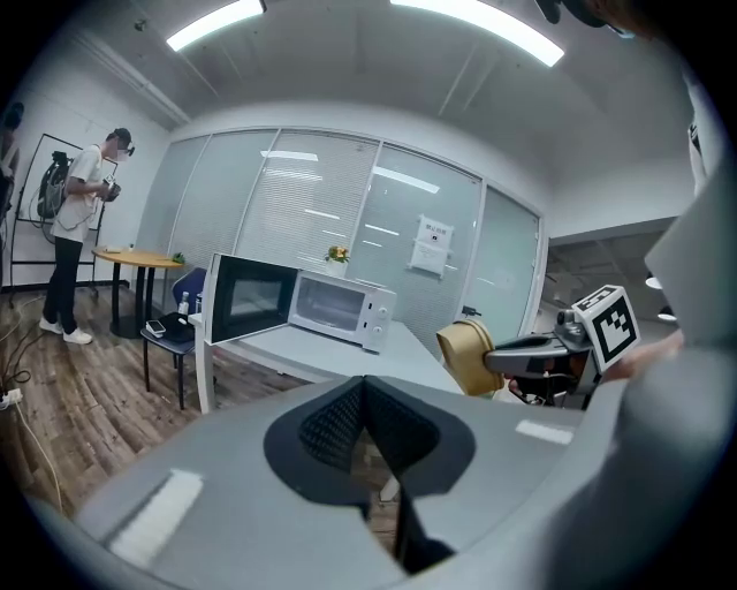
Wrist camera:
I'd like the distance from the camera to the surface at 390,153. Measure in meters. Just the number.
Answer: 1.4
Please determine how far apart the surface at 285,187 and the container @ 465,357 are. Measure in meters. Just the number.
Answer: 1.8
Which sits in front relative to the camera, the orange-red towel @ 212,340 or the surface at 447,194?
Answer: no orange-red towel in this image
